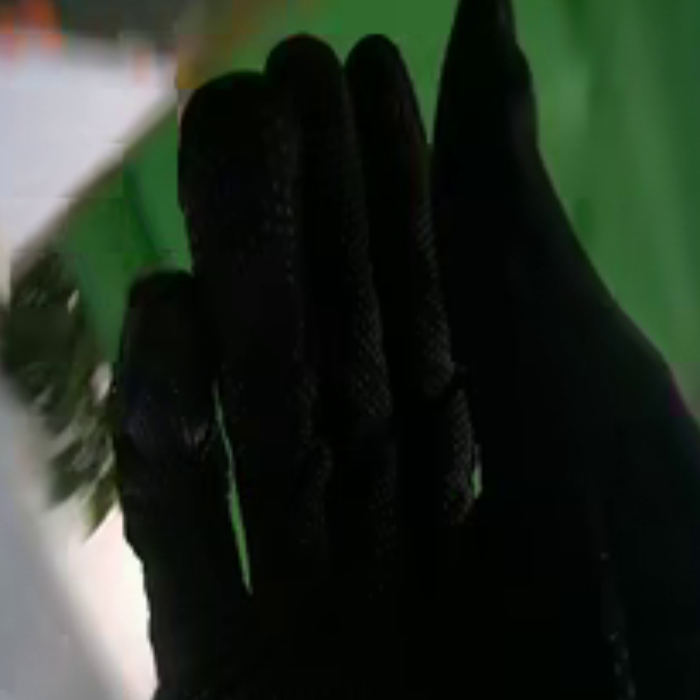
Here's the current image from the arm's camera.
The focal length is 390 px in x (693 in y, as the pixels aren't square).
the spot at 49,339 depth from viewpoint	2.443 meters
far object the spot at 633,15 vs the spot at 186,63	the spot at 633,15
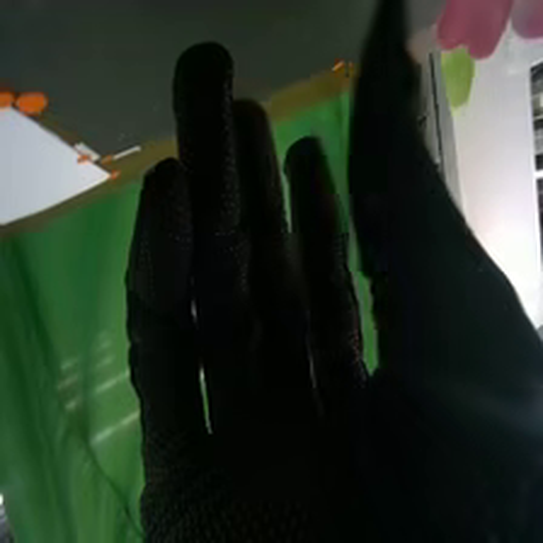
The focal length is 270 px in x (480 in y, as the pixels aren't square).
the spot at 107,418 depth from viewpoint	1.086 meters
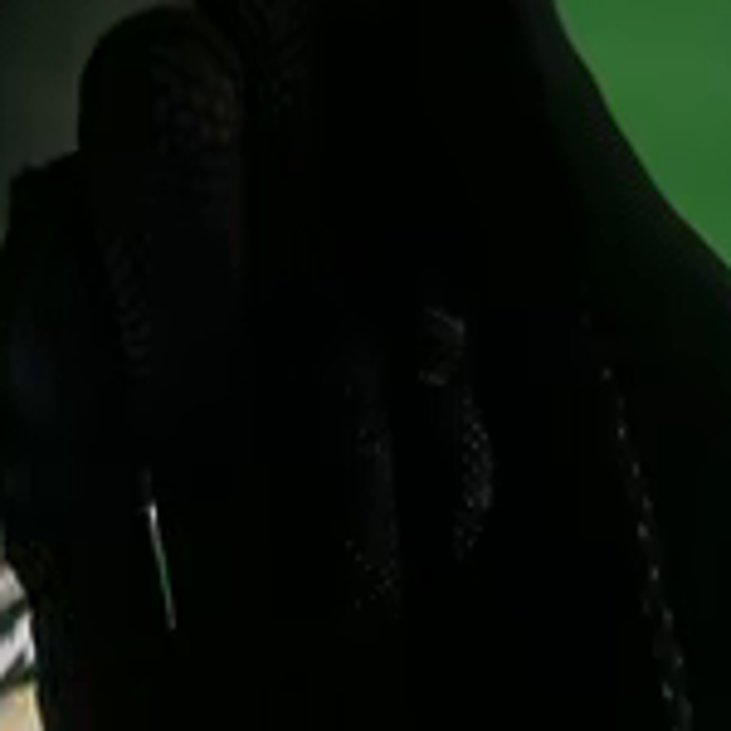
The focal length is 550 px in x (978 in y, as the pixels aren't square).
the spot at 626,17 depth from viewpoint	1.091 meters
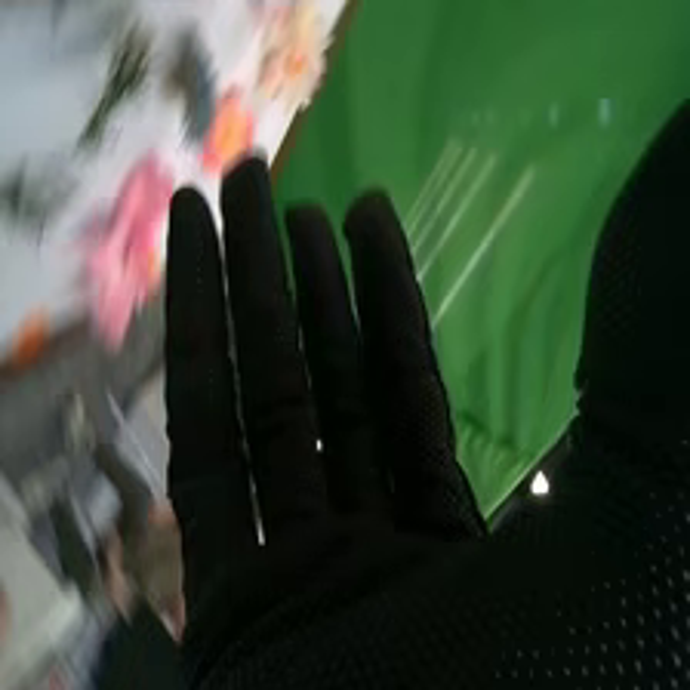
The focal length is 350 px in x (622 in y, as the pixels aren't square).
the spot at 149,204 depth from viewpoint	0.243 meters
